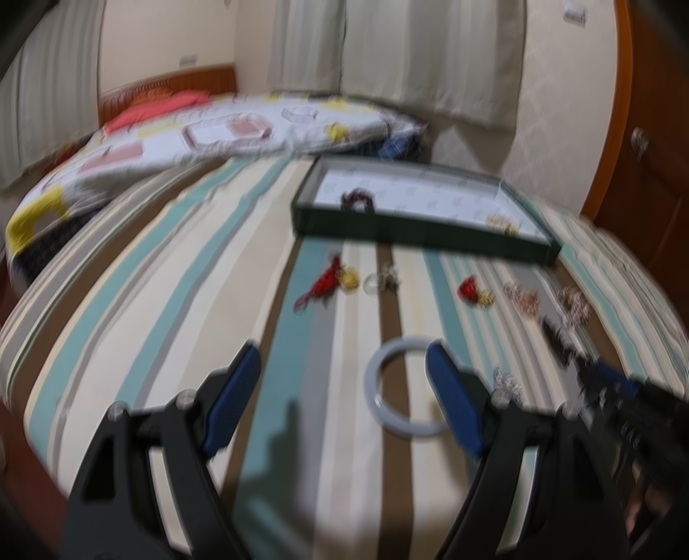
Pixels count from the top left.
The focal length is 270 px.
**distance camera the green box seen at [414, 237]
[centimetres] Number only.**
26.2

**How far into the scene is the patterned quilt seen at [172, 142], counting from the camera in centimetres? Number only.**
51.8

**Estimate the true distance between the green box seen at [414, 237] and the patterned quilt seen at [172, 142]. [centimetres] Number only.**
65.5

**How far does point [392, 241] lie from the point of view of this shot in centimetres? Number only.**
26.8

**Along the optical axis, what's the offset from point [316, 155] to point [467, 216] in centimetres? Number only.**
-39.3

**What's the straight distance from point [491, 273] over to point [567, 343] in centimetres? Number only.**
11.2

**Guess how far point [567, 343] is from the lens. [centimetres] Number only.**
17.8

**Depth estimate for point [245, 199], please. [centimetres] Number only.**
32.3

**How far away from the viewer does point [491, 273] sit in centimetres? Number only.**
24.8

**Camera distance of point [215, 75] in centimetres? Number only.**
177.2

